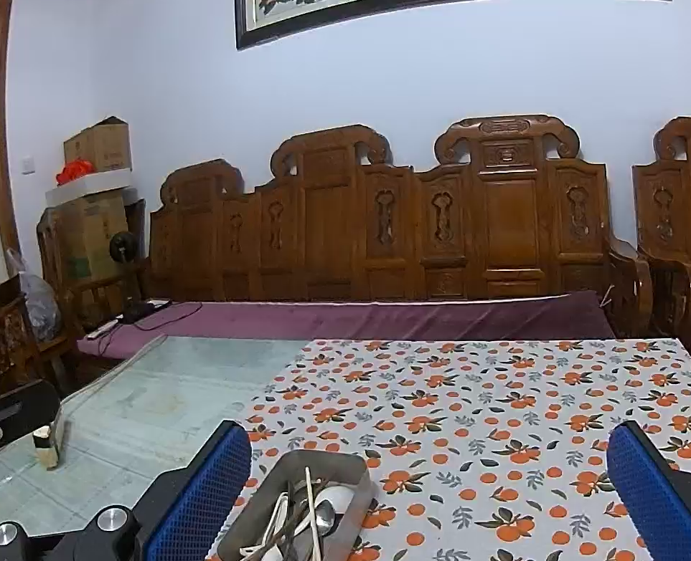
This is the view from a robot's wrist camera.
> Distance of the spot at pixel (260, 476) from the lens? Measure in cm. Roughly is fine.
59
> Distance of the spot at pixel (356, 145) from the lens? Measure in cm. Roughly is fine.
168
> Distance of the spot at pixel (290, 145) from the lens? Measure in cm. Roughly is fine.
180
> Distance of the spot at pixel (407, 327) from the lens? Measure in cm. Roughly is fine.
134
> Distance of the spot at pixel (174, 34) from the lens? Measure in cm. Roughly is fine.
193
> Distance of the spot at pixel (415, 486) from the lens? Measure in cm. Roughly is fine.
52
